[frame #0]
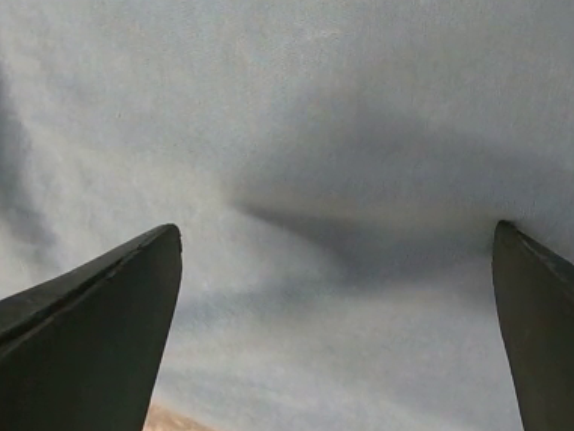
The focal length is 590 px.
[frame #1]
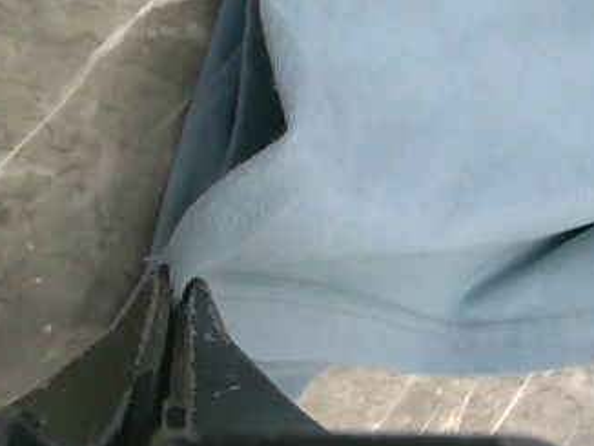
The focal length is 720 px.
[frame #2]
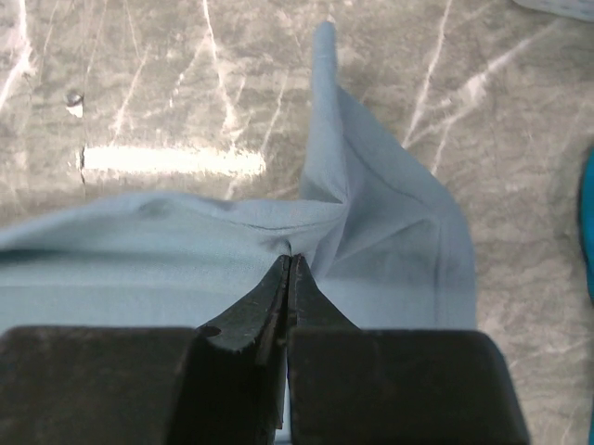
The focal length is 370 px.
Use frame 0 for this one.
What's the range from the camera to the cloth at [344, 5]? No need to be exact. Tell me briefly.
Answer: Estimated at 133 millimeters.
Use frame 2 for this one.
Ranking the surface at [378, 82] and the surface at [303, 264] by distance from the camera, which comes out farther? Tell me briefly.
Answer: The surface at [378, 82] is further away.
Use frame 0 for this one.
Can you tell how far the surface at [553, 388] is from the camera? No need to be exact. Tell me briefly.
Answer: Approximately 100 millimeters.
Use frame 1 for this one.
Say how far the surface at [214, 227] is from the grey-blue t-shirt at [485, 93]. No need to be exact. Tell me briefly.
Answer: The distance is about 135 millimeters.
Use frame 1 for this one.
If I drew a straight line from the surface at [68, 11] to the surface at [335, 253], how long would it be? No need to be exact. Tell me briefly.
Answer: Close to 107 millimeters.
